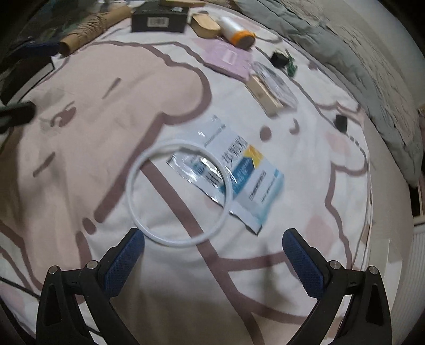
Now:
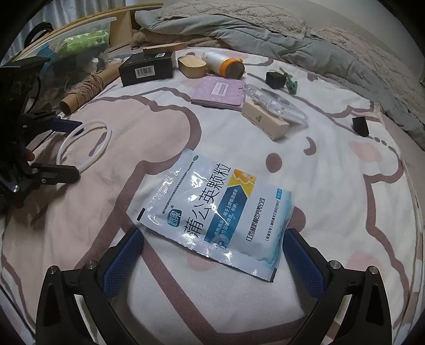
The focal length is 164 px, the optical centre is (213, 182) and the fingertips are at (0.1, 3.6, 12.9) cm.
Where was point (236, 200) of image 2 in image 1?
[247, 167]
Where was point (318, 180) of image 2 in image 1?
[296, 155]
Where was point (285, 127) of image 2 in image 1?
[280, 108]
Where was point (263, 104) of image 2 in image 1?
[266, 84]
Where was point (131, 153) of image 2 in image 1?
[150, 104]
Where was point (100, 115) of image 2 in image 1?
[108, 59]
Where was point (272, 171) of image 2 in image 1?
[263, 141]
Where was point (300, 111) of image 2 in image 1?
[294, 95]
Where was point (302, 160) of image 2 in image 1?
[286, 137]
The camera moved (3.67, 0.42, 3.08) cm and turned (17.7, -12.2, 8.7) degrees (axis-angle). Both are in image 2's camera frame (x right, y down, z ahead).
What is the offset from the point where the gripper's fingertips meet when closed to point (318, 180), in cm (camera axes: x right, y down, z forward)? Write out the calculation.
Match in image 1: (296, 155)
Lens distortion: too large to triangulate
Estimated depth ~ 12.3 cm
Right of the camera ~ 9.2 cm
Down from the camera ~ -0.1 cm
Offset = (right, down, depth) - fingertips = (9.2, -0.1, 12.3) - (0.1, 3.6, 12.9) = (9.1, -3.7, -0.6) cm
Is that point where the fingertips would close? no
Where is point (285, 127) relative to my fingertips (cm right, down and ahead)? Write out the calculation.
Match in image 1: (280, 108)
Lens distortion: large, but it mostly cancels out here
Without the rotation = (280, 108) rotated by (-17.7, 12.2, -8.7) degrees = (307, 147)
Parallax in x = 307 - 285 = 22 px
Pixels from centre = 307 - 213 = 94 px
Depth = (focal length * move right - pixels from centre * move ahead) / parallax = (164 * 3.67 - 94 * 3.08) / 22 = (601.88 - 289.52) / 22 = 312.36 / 22 = 14.2 cm
Right of the camera ~ 7.0 cm
Down from the camera ~ -5.3 cm
Offset = (right, down, depth) - fingertips = (7.0, -5.3, 14.2) - (0.1, 3.6, 12.9) = (6.9, -8.9, 1.3) cm
Is that point where the fingertips would close? no
